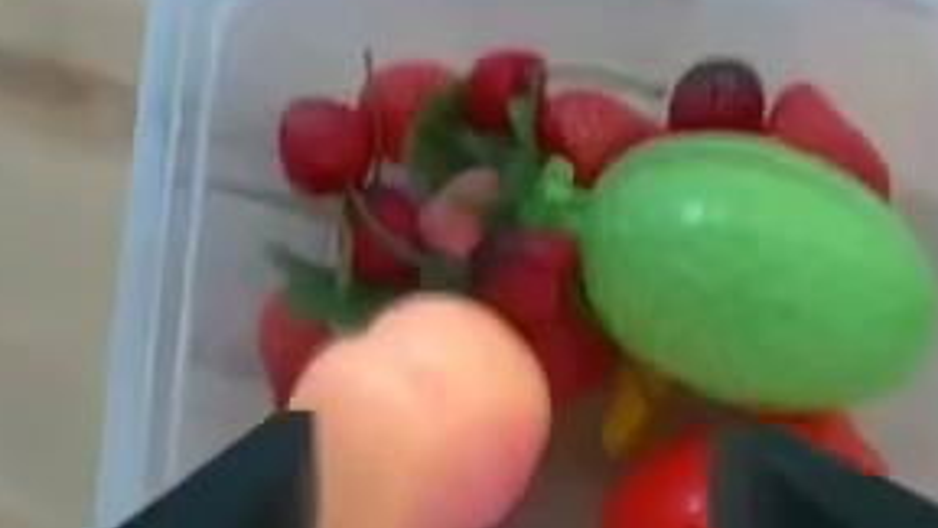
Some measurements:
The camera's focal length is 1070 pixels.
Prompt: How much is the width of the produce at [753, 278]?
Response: approx. 2.0 inches

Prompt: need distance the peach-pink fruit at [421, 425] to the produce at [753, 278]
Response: approx. 2.7 inches

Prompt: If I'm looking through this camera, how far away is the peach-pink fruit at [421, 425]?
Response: approx. 8.0 inches

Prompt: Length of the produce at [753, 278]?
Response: approx. 2.9 inches

